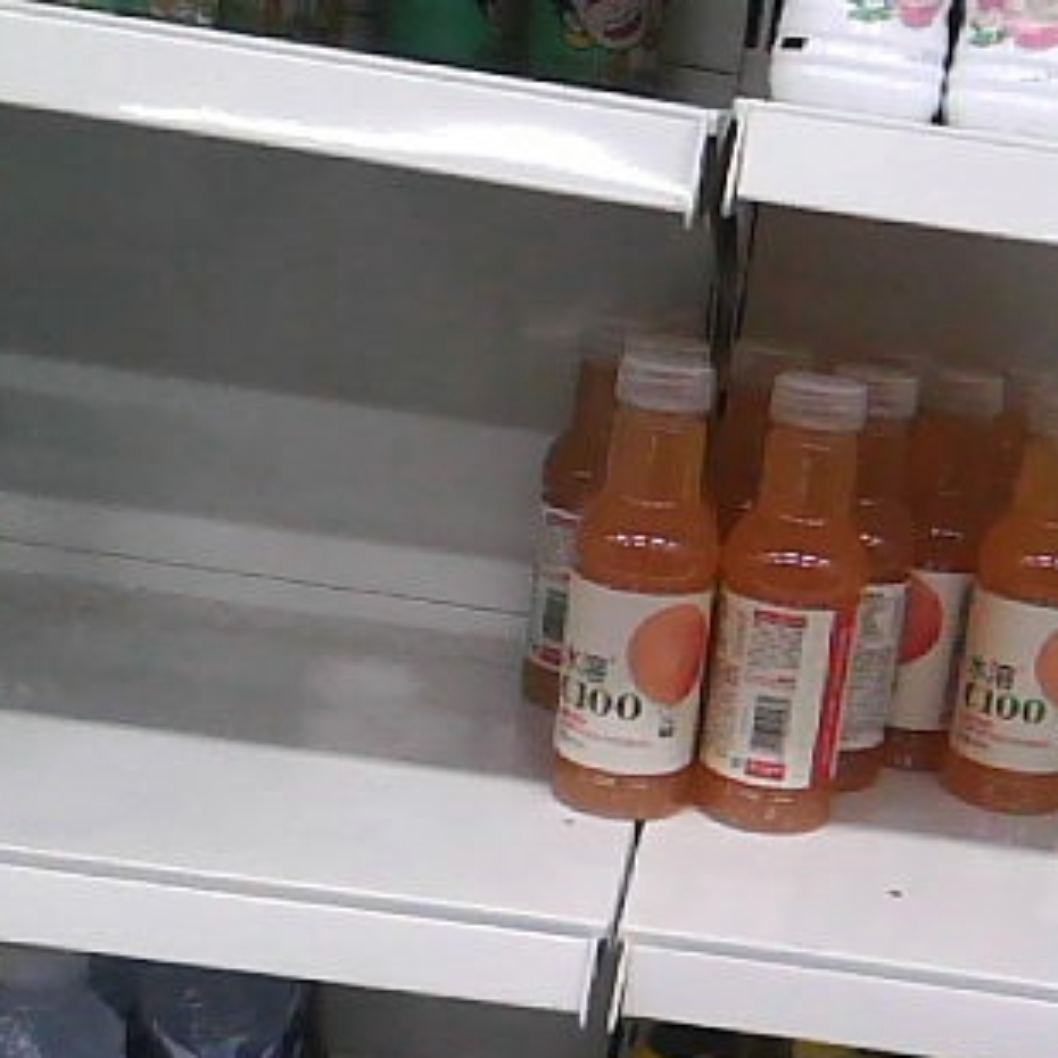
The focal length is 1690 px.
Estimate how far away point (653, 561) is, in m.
0.705
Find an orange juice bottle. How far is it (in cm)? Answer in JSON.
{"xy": [1042, 561], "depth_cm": 78.1}
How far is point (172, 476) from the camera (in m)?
0.930
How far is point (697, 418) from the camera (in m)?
0.699
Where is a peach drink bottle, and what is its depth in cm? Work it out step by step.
Location: (650, 547)
Opposite edges: (614, 813), (671, 356)
Apparent size = √((671 − 614)² + (813 − 356)²) = 461 px
True size ≈ 19.7 cm
Depth = focal length × true size / apparent size = 1690 × 19.7 / 461 = 72.2 cm
